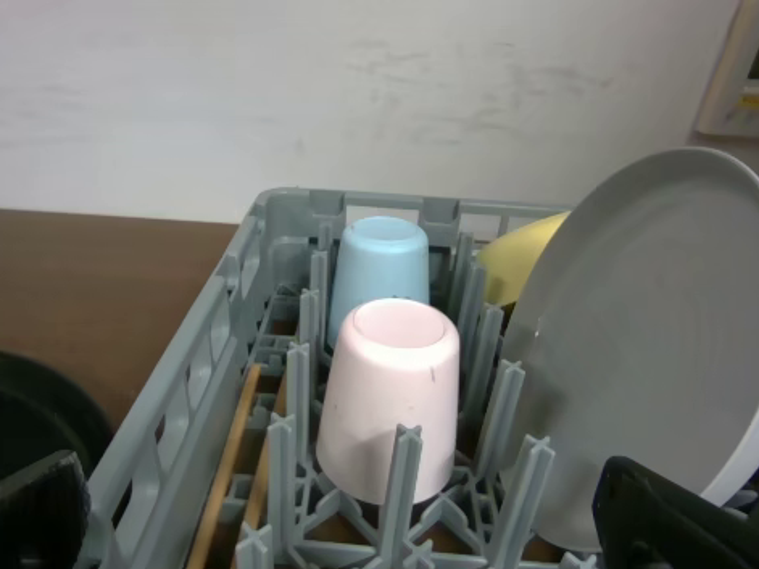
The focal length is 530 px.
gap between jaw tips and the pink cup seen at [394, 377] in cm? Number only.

13.8

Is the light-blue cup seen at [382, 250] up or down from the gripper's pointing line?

down

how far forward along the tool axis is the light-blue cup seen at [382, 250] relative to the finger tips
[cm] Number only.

23.6

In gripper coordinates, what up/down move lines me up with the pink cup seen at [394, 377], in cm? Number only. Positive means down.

6.0

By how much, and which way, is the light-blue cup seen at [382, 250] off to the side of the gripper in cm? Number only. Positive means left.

-2.9

